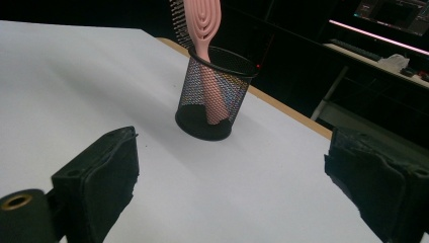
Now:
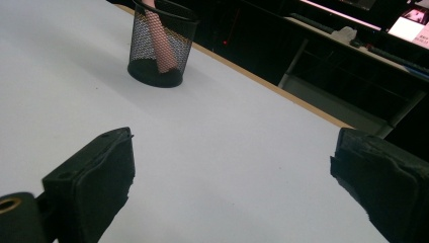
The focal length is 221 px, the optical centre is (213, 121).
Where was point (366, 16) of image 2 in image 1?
[419, 42]
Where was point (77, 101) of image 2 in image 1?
hidden
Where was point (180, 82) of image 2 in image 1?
[229, 133]
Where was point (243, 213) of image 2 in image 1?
out of view
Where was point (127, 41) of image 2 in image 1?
[173, 81]
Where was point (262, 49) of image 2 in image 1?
[297, 73]
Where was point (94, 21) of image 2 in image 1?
[141, 60]
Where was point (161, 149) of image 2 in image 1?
[215, 230]
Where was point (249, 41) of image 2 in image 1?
[283, 65]
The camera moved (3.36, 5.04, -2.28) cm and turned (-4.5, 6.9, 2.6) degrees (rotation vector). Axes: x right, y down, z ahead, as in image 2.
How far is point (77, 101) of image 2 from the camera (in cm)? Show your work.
Match in image 1: hidden, so can't triangulate
Depth ≈ 23.0 cm
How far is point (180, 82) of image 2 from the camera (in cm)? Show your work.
Match in image 1: (229, 133)
Lens distortion: small
Without the rotation = (229, 133) rotated by (4.5, -6.9, -2.6) degrees = (202, 115)
Parallax in y = 115 − 82 = 33 px
Pixels from centre = 115 − 121 = -6 px
Depth = (focal length × move down − pixels from centre × move ahead) / parallax = (221 × 5.04 − (-6) × (-2.28)) / 33 = (1113.84 − 13.68) / 33 = 1100.16 / 33 = 33.3 cm
